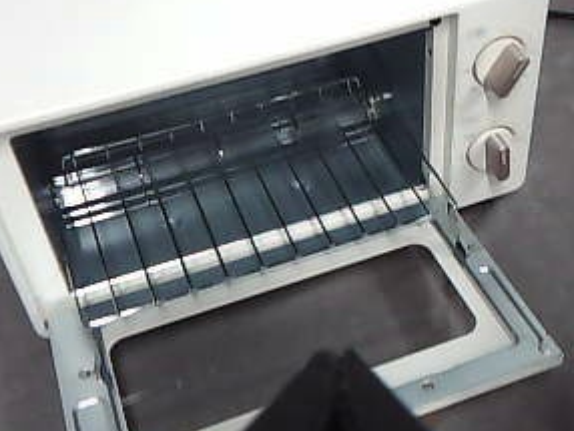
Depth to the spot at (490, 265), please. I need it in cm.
60.1 centimetres

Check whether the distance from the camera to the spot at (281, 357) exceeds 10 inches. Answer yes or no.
yes

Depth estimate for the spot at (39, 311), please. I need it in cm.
59.4 centimetres

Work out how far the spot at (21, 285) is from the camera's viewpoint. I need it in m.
0.574 metres

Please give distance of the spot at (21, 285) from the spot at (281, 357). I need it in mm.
175 millimetres

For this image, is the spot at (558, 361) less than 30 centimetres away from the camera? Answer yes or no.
no

